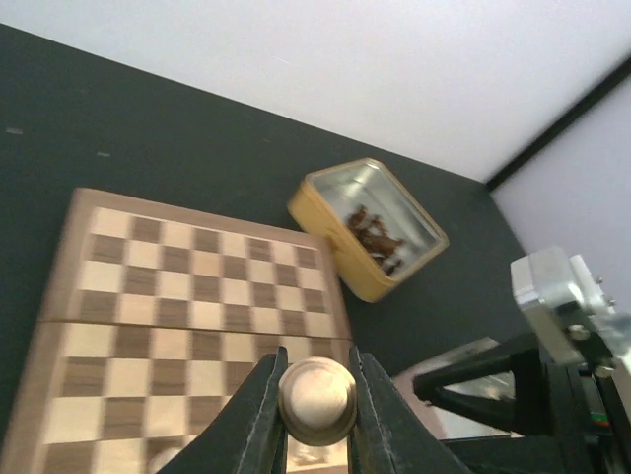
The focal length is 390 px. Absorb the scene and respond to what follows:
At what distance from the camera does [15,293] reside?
0.318 m

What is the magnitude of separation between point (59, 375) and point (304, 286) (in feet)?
0.797

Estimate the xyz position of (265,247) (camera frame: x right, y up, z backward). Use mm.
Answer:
(-60, -9, -451)

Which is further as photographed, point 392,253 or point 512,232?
point 512,232

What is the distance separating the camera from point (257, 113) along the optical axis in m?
0.655

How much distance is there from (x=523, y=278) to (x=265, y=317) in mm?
272

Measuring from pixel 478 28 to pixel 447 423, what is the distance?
62.0 cm

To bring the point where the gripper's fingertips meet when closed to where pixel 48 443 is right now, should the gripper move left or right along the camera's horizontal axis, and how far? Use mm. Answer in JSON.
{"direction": "left", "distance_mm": 180}

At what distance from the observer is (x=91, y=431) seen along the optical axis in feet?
0.886

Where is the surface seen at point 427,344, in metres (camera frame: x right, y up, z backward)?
(0.151, -0.142, -0.526)

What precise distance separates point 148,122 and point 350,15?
13.58 inches

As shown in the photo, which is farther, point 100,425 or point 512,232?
point 512,232

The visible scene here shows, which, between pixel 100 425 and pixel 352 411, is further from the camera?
pixel 100 425

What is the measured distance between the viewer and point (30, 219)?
35.9 cm

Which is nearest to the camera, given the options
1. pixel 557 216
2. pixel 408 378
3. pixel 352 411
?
pixel 352 411

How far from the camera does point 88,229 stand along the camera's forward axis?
0.356 m

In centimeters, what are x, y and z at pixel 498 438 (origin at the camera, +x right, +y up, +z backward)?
(8.2, -9.0, -17.2)

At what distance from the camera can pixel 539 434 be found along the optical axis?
225 mm

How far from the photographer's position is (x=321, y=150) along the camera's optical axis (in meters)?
0.684

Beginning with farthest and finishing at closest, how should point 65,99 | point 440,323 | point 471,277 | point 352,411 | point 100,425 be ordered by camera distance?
point 471,277
point 440,323
point 65,99
point 100,425
point 352,411

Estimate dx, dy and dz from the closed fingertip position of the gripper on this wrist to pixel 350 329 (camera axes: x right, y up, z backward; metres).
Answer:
(0.041, -0.077, -0.377)

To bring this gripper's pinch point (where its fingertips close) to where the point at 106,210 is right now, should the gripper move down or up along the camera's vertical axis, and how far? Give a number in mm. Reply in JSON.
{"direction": "up", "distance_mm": 61}

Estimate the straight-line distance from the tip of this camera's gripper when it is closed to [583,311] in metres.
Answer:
0.117

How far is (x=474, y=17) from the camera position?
634 millimetres

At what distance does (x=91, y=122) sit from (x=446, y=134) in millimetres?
675

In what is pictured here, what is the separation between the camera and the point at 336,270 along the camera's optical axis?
519 millimetres

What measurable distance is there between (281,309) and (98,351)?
174mm
